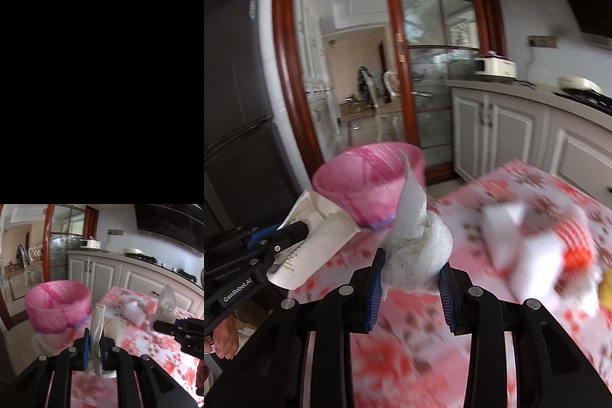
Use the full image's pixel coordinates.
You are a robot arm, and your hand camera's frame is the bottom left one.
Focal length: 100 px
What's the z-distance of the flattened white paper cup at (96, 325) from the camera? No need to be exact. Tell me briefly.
Depth: 0.11m.

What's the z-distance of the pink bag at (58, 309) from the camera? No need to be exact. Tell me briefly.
Depth: 0.23m.

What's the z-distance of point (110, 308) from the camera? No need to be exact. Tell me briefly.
Depth: 0.40m.

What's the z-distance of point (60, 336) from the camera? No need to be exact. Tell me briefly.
Depth: 0.27m.

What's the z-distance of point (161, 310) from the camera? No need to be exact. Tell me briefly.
Depth: 0.14m.

